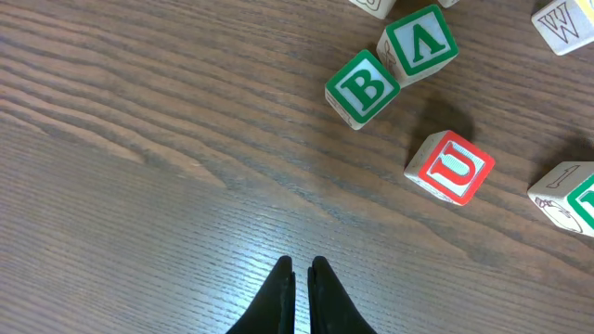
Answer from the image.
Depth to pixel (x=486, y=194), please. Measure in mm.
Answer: About 186 millimetres.
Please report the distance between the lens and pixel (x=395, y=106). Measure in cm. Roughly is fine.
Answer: Approximately 19 centimetres.
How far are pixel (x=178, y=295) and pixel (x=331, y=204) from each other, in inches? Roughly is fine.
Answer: My estimate is 5 inches.
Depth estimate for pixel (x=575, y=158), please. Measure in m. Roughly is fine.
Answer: The camera is 0.18 metres from pixel (x=575, y=158).
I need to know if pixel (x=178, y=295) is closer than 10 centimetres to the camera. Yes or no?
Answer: No.
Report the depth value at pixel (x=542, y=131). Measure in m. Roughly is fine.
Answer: About 0.18 metres.
